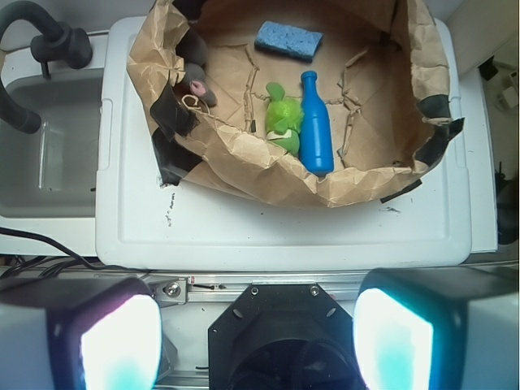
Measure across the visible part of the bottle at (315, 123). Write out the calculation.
True size ≈ 2.8 cm
Opposite edges: (302, 123), (330, 123)
Apparent size = 330 − 302 = 28 px
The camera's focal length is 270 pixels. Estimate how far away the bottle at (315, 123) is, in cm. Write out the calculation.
Depth = focal length × true size / apparent size = 270 × 2.8 / 28 = 27.0 cm
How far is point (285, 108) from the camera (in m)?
0.26
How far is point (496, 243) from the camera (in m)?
0.27
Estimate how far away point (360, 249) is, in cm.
27.6
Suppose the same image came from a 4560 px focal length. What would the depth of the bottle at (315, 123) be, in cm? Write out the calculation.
Depth = focal length × true size / apparent size = 4560 × 2.8 / 28 = 456.0 cm
